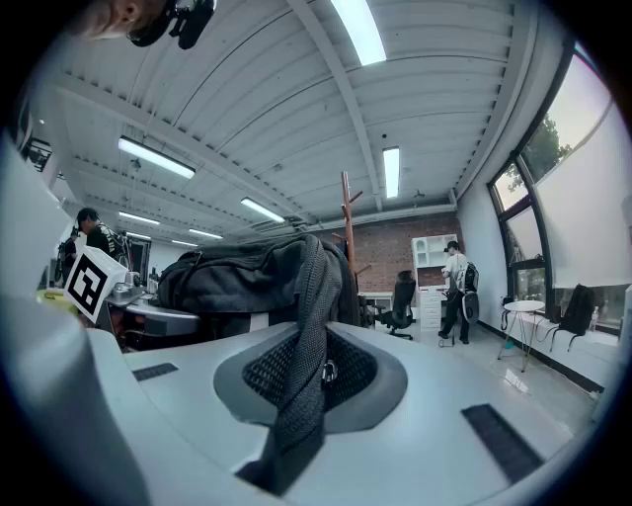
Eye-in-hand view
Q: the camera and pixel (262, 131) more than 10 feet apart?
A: No
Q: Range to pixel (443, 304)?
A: It's about 8.0 feet away.
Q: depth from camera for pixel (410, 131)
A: Around 4.8 feet.
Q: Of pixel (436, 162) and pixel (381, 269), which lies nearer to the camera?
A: Pixel (436, 162).
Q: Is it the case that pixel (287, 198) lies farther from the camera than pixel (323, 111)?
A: Yes
